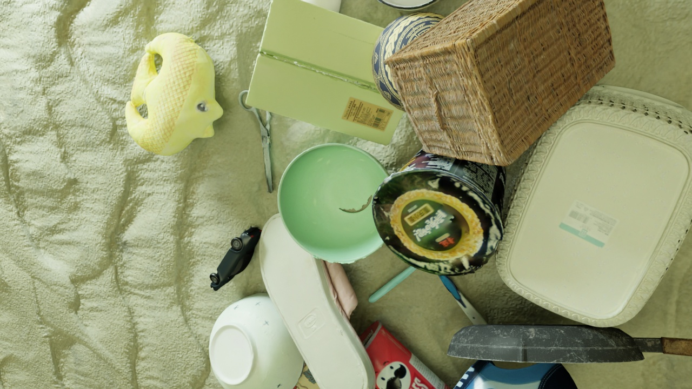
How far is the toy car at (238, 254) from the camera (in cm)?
71.7
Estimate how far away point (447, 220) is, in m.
0.486
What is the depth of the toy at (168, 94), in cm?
67.0
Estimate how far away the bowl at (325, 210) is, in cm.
62.9
